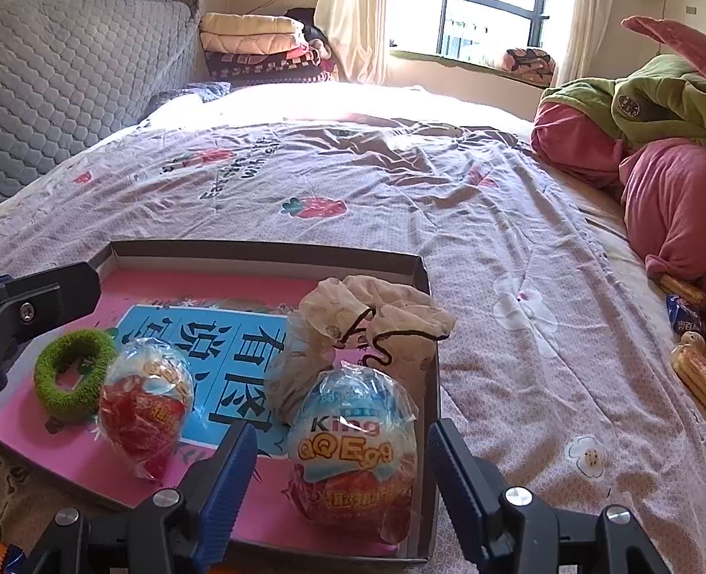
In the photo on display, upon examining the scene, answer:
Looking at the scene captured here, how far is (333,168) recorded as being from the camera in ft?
1.699

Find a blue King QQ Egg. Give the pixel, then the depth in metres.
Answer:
[352,457], 0.117 metres

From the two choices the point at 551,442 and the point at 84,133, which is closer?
the point at 551,442

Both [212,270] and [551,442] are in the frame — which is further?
[212,270]

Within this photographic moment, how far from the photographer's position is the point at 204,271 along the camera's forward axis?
303 millimetres

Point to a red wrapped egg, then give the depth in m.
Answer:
[147, 398], 0.139 m

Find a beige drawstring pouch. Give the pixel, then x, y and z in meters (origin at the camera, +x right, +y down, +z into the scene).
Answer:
(367,328), at (0.007, 0.020, 0.176)

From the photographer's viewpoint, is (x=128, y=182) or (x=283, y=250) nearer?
(x=283, y=250)

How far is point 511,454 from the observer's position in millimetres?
178

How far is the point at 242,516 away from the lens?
139 mm

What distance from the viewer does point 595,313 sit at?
29.1 centimetres

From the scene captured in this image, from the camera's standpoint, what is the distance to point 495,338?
0.840ft

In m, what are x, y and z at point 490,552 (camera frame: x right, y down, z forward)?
(0.030, 0.055, 0.057)

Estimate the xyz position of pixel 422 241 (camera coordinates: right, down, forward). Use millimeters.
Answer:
(72, -48, 367)

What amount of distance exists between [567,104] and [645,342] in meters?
0.730

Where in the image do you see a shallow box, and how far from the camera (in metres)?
(348, 260), 0.291 metres

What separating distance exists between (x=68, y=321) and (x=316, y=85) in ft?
4.820

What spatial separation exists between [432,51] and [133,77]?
2690mm

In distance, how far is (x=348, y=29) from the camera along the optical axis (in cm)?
199.5

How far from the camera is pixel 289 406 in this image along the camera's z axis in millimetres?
180

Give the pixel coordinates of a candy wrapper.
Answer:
[9,569]

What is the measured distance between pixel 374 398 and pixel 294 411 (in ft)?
0.207

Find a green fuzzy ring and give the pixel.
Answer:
(74,375)
